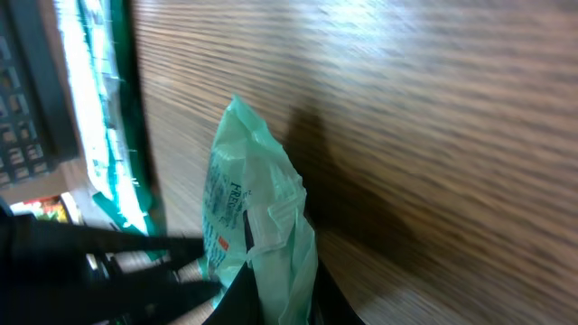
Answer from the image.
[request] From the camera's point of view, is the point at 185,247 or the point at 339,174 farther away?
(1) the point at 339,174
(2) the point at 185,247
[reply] 2
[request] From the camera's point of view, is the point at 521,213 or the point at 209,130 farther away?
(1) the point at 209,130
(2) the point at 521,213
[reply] 1
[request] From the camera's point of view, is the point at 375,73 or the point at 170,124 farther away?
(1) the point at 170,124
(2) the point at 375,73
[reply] 1
